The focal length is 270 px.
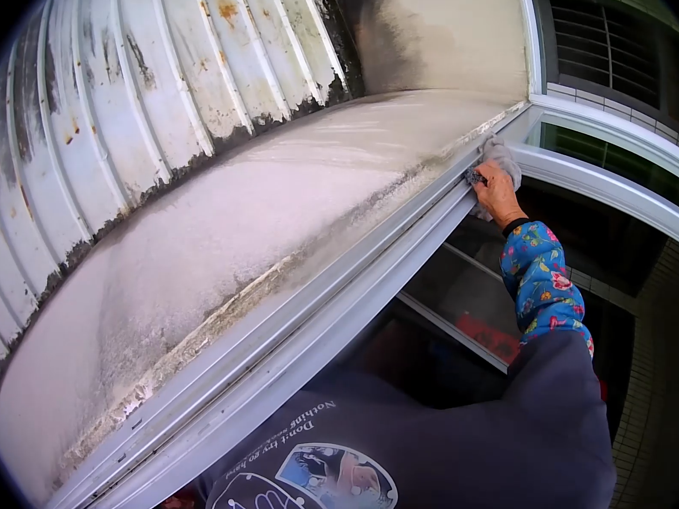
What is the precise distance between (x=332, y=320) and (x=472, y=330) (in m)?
1.880

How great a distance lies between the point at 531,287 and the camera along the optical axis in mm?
293

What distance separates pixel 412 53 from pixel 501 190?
1107 mm

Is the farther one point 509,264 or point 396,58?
point 396,58

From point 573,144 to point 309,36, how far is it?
5.655 feet

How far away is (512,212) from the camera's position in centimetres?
36.0

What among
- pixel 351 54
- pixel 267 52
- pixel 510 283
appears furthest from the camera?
pixel 351 54

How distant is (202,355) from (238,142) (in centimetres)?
114.8

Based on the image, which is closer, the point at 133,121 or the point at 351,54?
the point at 133,121

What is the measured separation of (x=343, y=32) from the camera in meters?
1.186

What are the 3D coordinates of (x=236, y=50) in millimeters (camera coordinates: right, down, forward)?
(-515, -998, 930)

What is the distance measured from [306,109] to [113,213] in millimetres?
1108

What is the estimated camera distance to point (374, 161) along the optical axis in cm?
41.9

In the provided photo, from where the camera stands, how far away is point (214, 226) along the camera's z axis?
382 mm

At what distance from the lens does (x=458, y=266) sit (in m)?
1.871

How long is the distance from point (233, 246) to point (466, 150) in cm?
45.4

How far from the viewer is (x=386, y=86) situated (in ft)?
4.171

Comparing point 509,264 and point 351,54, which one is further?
point 351,54

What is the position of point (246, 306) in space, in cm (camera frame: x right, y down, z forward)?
(-9.5, 5.2, 25.3)

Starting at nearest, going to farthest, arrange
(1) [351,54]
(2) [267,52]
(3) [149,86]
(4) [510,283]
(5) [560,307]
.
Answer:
(5) [560,307]
(4) [510,283]
(3) [149,86]
(2) [267,52]
(1) [351,54]

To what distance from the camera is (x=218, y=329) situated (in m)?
0.236

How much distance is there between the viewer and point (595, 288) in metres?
1.197

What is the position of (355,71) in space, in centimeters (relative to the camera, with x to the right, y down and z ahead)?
(8.2, -111.9, 133.3)
